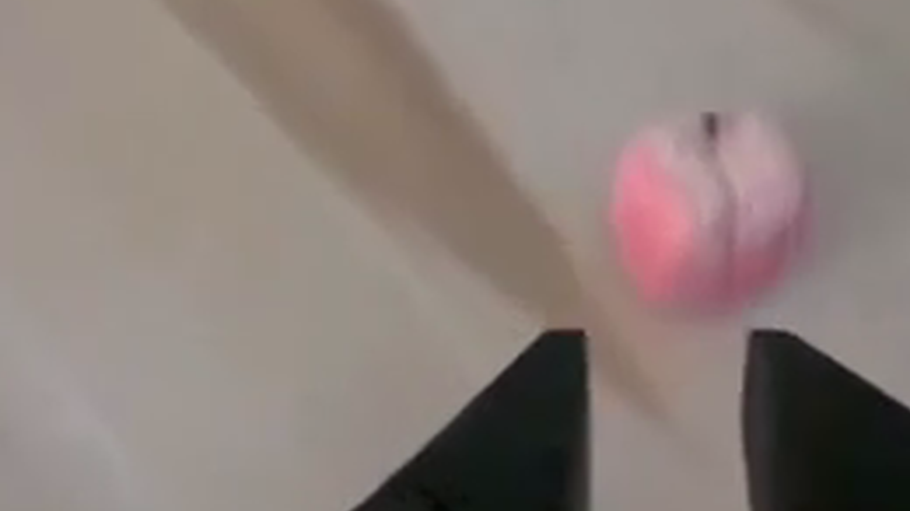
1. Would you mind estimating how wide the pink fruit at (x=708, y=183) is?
30 millimetres
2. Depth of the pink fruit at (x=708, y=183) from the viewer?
173 millimetres
